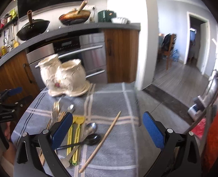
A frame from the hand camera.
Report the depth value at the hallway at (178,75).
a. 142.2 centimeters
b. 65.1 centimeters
a
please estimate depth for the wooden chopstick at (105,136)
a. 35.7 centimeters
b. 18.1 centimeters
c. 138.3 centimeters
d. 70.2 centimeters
b
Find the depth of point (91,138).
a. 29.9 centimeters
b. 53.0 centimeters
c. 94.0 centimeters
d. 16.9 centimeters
d
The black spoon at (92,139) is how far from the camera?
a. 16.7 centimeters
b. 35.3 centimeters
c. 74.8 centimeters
a
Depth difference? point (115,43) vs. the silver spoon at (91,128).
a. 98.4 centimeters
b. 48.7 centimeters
b
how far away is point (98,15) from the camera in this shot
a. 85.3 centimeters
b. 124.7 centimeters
a
